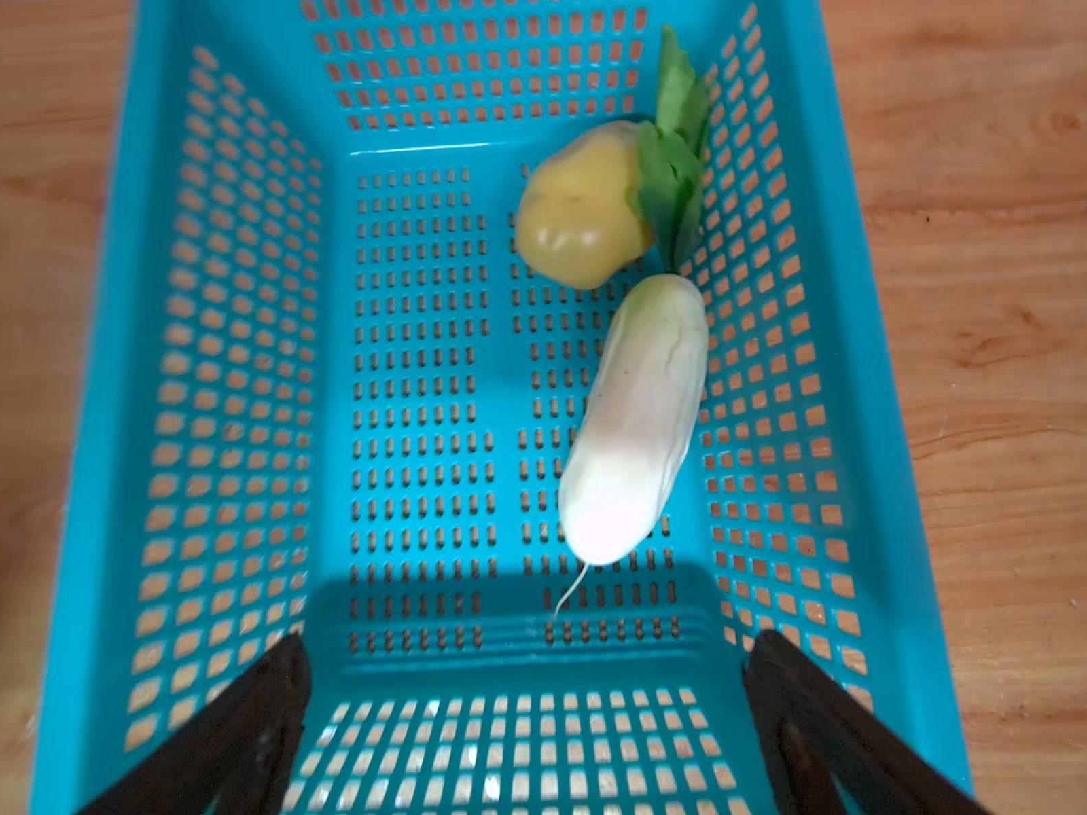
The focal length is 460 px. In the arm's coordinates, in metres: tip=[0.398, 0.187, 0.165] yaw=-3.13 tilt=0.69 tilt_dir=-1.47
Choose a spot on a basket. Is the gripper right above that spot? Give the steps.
Basket: pixel (340, 369)
Going straight down, the gripper lands at: (546, 563)
Error right in the picture ≈ -0.114 m
Error up in the picture ≈ 0.098 m
Picture right, in the arm's axes = (cos(yaw), sin(yaw)) = (cos(-3.13), sin(-3.13)) = (-1.000, -0.012)
Picture up, in the arm's axes = (-sin(yaw), cos(yaw)) = (0.012, -1.000)
Move = error right × picture right + error up × picture up = -0.114 × (-1.000, -0.012) + 0.098 × (0.012, -1.000) = (0.115, -0.097) m
Target = tip + move = (0.398, 0.187) + (0.115, -0.097) = (0.513, 0.090) m
Distance to move = √(0.115² + (-0.097)²) = 0.150 m
Lined up (within 0.02 m)? 0.150 ≥ 0.02, so no
